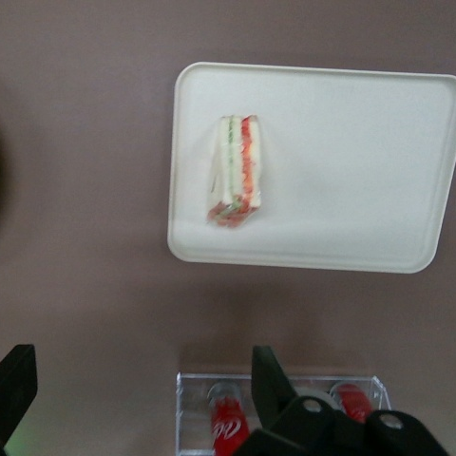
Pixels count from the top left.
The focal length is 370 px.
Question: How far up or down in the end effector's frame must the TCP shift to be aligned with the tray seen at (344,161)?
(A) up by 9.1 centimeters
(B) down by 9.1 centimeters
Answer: A

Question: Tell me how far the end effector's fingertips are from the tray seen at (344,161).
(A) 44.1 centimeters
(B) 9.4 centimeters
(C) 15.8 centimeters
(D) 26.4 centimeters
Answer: A

